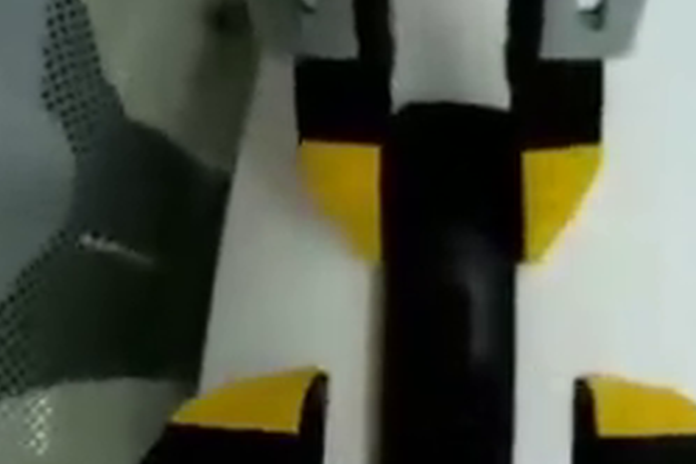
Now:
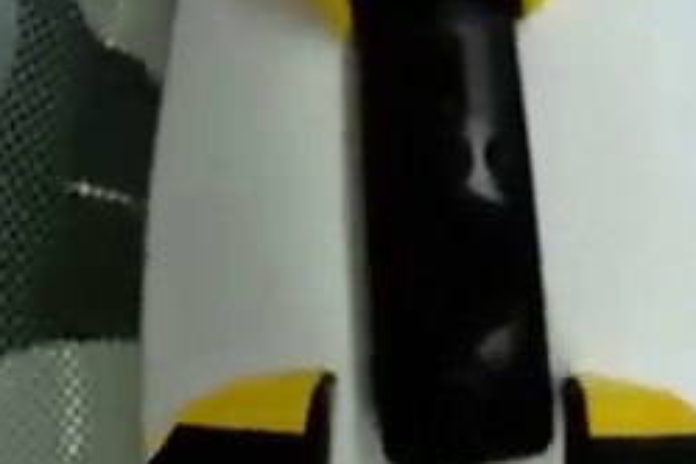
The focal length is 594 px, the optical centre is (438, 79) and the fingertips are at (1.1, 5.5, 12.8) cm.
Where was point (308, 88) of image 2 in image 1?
[341, 290]
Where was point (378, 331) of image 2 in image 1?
out of view
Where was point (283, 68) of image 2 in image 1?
[320, 270]
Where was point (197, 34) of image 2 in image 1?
[247, 230]
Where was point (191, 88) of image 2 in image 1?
[241, 274]
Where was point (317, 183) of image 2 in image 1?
[344, 366]
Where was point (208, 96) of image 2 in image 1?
[255, 277]
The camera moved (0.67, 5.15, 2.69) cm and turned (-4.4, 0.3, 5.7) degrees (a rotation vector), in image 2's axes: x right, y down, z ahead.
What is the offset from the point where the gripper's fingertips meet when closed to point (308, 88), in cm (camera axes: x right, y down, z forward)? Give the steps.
In image 1: (341, 290)
Lens distortion: too large to triangulate
Depth by eye ≈ 15.8 cm
Right of the camera = (x − centre x) × depth ÷ focal length = (308 − 438) × 15.8 ÷ 594 = -3.5 cm
Down from the camera = (y − centre y) × depth ÷ focal length = (88 − 79) × 15.8 ÷ 594 = 0.2 cm
From the fingertips = (right, down, depth) − fingertips = (-3.5, 0.2, 15.8) − (1.1, 5.5, 12.8) = (-4.6, -5.3, 3.0) cm
Between the fingers? no
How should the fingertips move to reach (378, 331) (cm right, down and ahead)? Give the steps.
In image 1: out of view, so can't triangulate
Depth by eye ≈ 13.7 cm
Right of the camera ≈ -1.5 cm
Down from the camera ≈ 6.2 cm
From the fingertips = (right, down, depth) − fingertips = (-1.5, 6.2, 13.7) − (1.1, 5.5, 12.8) = (-2.6, 0.7, 0.9) cm
Between the fingers? maybe
